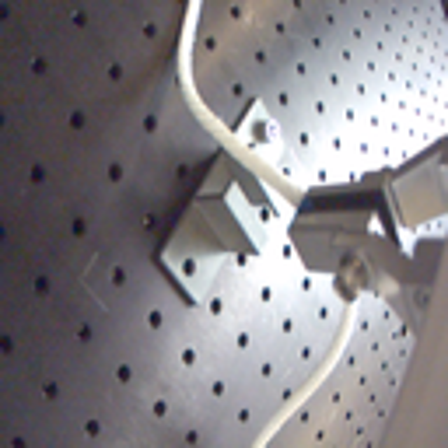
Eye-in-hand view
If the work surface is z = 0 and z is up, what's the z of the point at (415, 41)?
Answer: 0 mm
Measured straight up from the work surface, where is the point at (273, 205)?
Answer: 27 mm
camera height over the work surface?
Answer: 158 mm
